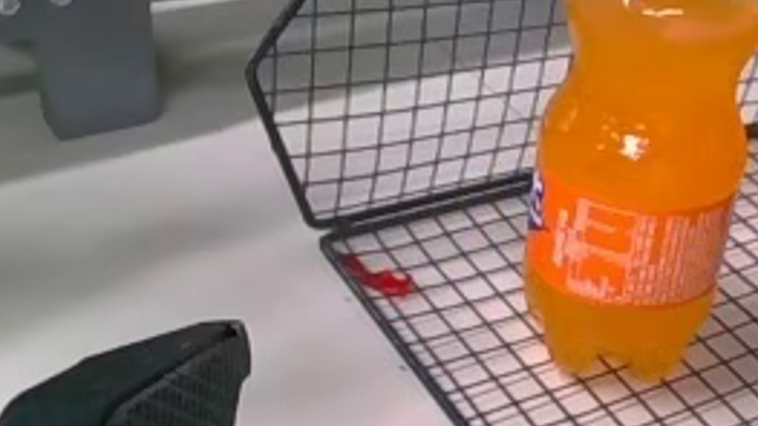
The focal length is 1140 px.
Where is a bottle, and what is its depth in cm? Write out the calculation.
Pixel: (641, 125)
Edge pixels: (557, 87), (739, 119)
Size in pixels = √((739 - 557)² + (119 - 87)²) = 185 px
True size ≈ 5.2 cm
Distance = focal length · true size / size in pixels = 1140 · 5.2 / 185 = 32.0 cm
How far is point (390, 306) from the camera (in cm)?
39.5
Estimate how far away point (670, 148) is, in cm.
31.5
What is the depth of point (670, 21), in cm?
29.7
